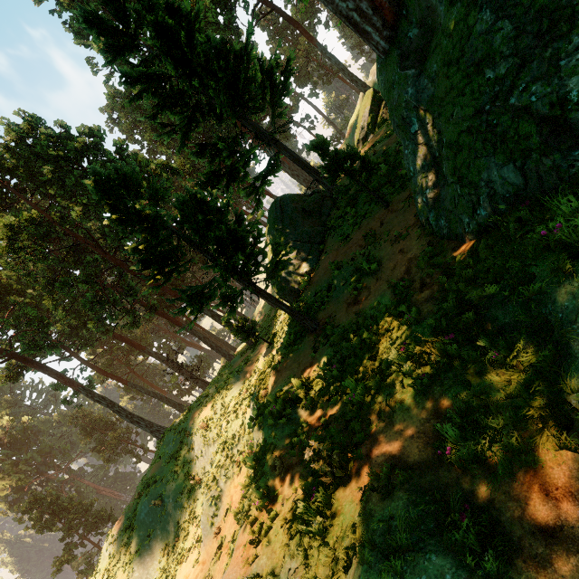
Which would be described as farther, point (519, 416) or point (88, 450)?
point (88, 450)

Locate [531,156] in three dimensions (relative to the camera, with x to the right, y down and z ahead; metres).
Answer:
(3.54, -1.94, 4.23)

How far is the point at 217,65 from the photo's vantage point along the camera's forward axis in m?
10.6

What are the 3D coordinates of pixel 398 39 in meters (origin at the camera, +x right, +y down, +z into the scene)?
(3.04, -6.97, 8.07)

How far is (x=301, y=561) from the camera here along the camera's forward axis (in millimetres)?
4559

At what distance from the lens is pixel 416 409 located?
4855 mm

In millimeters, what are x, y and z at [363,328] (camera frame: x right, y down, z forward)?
(2007, 1071, 7879)

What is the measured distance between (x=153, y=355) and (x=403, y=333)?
137 feet

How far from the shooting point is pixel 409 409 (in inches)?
196

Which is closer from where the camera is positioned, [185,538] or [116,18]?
[116,18]

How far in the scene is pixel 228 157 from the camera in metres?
12.4

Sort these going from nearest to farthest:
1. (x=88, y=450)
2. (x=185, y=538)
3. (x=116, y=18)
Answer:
(x=116, y=18) → (x=185, y=538) → (x=88, y=450)

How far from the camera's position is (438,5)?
648 centimetres

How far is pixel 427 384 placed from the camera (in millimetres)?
4891

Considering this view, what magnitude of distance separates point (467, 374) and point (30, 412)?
98.0 meters

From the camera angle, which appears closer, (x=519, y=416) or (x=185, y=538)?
(x=519, y=416)

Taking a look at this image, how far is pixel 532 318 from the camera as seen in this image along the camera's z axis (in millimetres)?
3688

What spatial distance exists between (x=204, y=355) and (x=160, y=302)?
1492 inches

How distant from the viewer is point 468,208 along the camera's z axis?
576 cm

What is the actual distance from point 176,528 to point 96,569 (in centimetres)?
971

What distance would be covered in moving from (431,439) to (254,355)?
1888 cm

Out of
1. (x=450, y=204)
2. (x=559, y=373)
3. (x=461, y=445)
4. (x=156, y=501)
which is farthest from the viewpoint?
(x=156, y=501)

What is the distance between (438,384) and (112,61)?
18.5 meters
